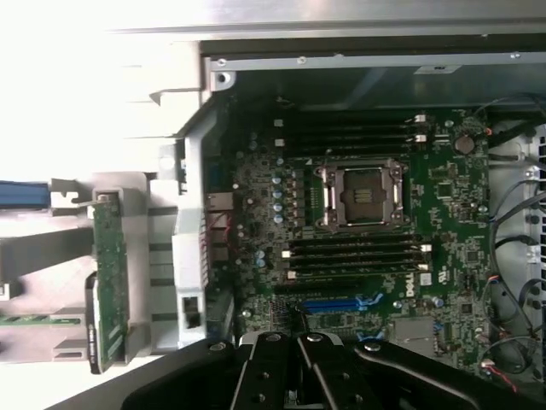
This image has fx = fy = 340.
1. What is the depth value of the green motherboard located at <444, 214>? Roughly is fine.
about 37 centimeters
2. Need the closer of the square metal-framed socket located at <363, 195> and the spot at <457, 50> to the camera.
the spot at <457, 50>
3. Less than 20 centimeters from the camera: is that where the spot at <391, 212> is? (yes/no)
no
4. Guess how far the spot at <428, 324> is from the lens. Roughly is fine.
about 36 centimeters
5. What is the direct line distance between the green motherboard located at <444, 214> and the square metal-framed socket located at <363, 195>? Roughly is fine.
about 9 centimeters
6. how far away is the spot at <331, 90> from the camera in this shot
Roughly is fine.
about 30 centimeters
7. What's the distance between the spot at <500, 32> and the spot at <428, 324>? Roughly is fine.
about 33 centimeters
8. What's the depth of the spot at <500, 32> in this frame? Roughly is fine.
about 37 centimeters
